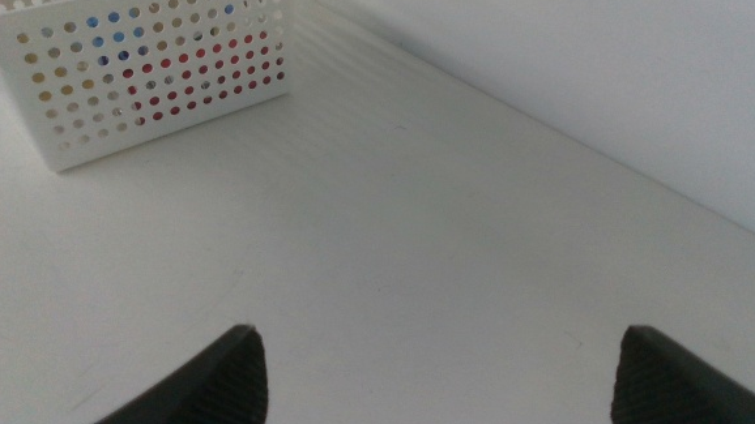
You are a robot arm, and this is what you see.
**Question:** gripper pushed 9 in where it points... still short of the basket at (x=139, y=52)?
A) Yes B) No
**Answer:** A) Yes

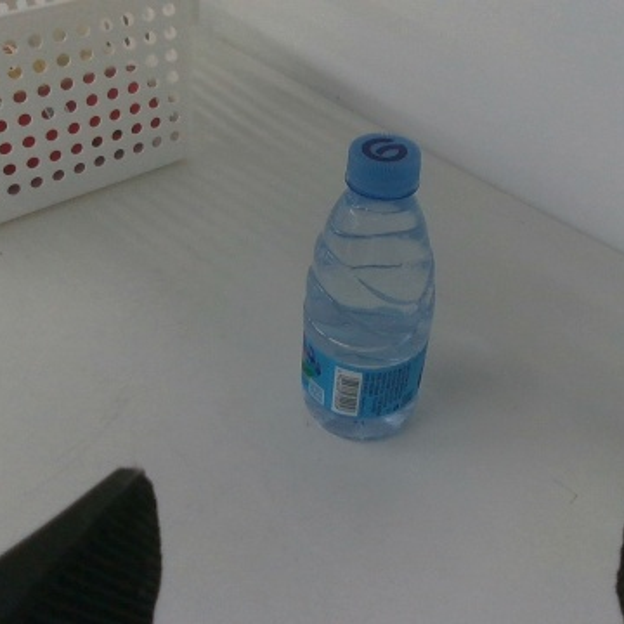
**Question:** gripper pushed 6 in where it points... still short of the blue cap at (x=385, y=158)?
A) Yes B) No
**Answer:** A) Yes

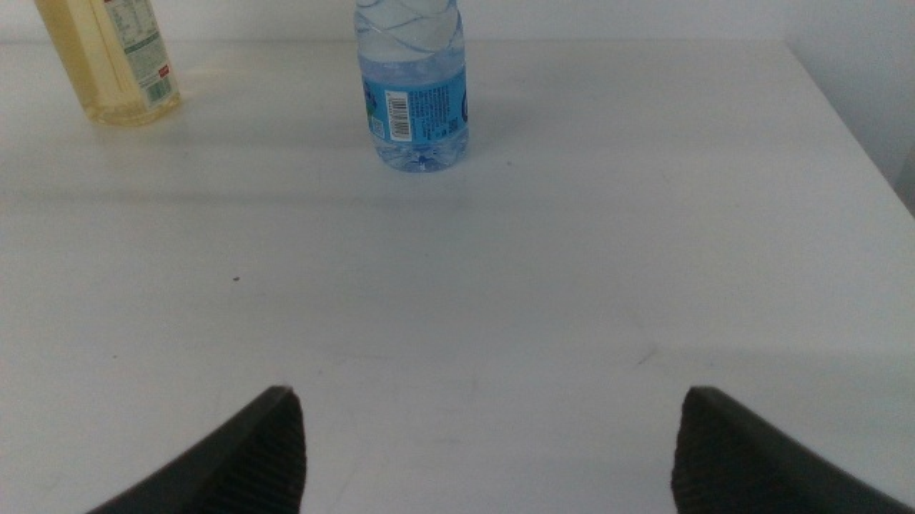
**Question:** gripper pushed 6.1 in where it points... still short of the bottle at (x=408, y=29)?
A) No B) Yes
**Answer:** B) Yes

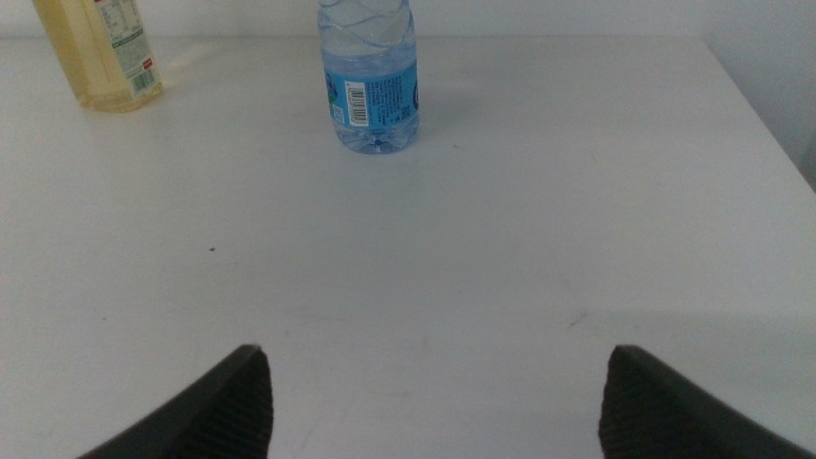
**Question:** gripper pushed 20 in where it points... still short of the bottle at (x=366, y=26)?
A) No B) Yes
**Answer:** A) No

